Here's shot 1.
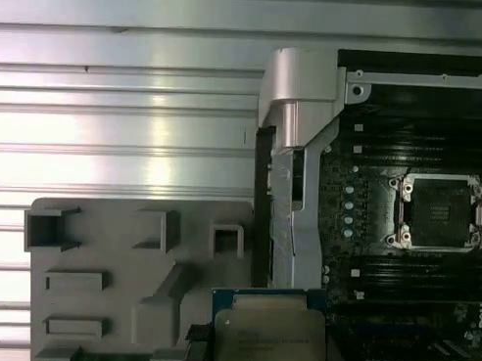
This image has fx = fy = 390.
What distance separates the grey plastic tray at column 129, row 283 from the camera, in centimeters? It's about 38.1 centimetres away.
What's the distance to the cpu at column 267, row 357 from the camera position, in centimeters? About 14.4 centimetres from the camera.
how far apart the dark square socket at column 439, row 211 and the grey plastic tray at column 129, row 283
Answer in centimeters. Around 31.3 centimetres, point to point.
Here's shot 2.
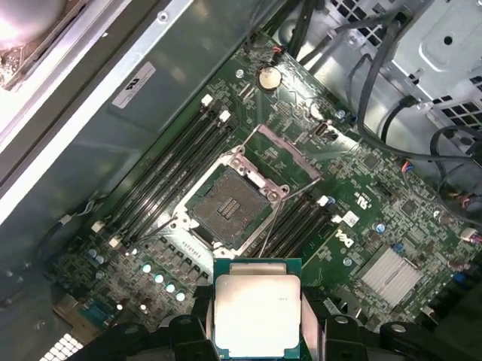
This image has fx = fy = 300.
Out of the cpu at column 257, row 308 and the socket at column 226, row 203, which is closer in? That would be the cpu.
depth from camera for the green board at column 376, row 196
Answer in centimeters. Estimated at 28.7 centimetres.
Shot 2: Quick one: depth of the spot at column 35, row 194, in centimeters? Approximately 16.0 centimetres.
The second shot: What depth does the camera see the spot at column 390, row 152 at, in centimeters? Approximately 28.5 centimetres.
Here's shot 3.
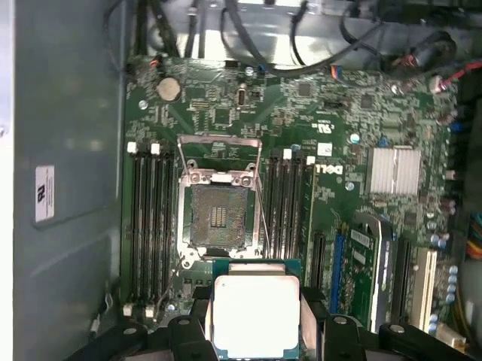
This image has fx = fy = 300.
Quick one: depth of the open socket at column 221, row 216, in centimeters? Depth: 27.9 centimetres.
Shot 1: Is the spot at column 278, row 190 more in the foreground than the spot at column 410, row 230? Yes
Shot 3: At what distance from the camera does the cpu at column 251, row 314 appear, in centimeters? Its depth is about 14.3 centimetres.
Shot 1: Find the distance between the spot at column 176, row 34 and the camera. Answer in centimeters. Estimated at 39.0 centimetres.
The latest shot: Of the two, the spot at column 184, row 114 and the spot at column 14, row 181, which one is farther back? The spot at column 184, row 114 is further away.
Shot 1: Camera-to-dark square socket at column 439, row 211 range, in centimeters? Maybe 37.3 centimetres.
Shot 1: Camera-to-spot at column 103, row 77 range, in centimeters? Roughly 38.8 centimetres from the viewpoint.
